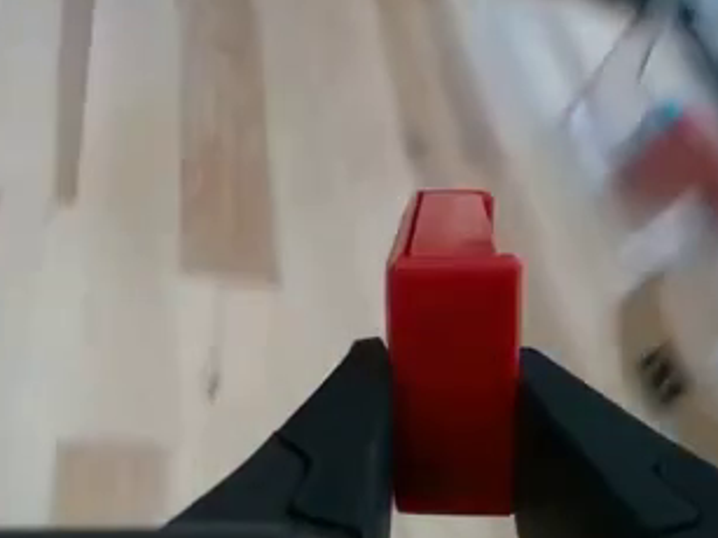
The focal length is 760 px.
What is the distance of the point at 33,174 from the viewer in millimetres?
316

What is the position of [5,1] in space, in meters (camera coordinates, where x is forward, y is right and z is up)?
(0.361, -0.168, 0.128)

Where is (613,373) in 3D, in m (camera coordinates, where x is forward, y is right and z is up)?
(0.424, 0.143, -0.058)

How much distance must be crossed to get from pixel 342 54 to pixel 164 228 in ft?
0.636

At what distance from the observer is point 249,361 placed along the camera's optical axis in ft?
1.033

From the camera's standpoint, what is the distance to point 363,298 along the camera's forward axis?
365 millimetres

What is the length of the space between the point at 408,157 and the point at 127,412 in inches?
9.09

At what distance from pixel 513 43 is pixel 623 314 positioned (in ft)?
0.812

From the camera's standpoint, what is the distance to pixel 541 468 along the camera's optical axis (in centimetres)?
8.4

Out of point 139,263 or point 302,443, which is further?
point 139,263

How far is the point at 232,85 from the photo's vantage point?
15.94 inches

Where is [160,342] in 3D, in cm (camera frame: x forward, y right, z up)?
(30.0, -7.7, -2.9)

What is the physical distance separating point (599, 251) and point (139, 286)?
0.299 meters

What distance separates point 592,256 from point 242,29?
25.5 cm

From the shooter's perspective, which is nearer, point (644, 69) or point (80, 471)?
point (80, 471)

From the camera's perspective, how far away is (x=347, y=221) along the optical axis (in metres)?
0.389

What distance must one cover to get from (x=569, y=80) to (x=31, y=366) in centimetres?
46.9

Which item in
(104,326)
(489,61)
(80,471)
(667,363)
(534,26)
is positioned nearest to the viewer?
(80,471)

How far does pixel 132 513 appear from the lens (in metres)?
0.260

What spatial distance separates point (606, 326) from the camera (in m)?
0.443

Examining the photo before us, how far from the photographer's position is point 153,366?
0.294m

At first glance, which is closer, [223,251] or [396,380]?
[396,380]

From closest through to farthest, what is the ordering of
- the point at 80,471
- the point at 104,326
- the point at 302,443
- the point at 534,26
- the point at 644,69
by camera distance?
the point at 302,443 < the point at 80,471 < the point at 104,326 < the point at 534,26 < the point at 644,69
